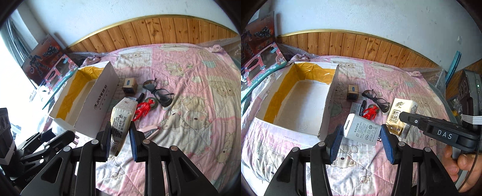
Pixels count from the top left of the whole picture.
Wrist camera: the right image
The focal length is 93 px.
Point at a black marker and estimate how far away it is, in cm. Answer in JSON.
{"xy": [363, 105], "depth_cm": 38.6}
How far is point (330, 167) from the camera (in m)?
0.213
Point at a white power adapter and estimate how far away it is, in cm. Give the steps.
Location: (361, 130)
Endpoints: (357, 141), (365, 118)
Span in pixels = sqrt((365 - 357)**2 + (141 - 118)**2) = 24 px
Physical span ~ 2.9 cm
Depth = focal length * physical span / span in pixels = 93 * 2.9 / 24 = 11.2 cm
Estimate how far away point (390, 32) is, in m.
0.516
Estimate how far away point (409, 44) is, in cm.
57.7
